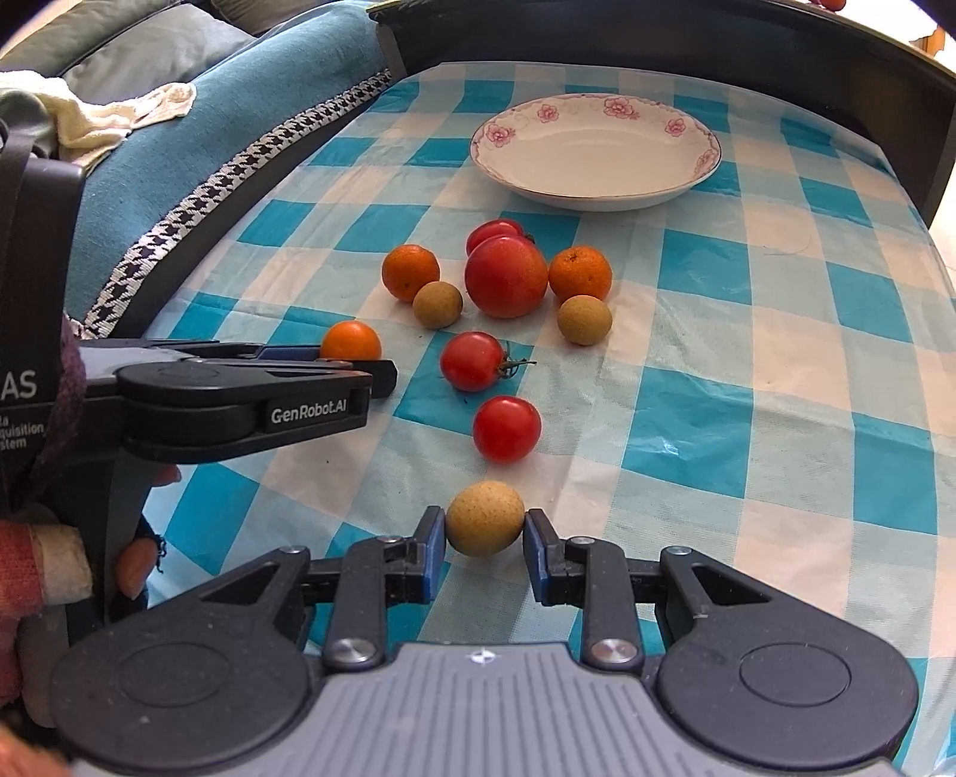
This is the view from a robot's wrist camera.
I'd like to know the width of the big red tomato near [506, 274]. Use inches. Return JSON.
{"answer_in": 1.7}

So how far away from us is the tan round fruit near [486, 516] in this picture, in inches? Return JSON.
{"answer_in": 5.2}

Need the farther of the big red tomato near [506, 274] and the white flowered plate near [575, 152] from the camera. Return JSON.
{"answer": "white flowered plate"}

The tan round fruit near [486, 516] and the white flowered plate near [575, 152]: distance, in inches? Return JSON.
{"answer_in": 11.6}

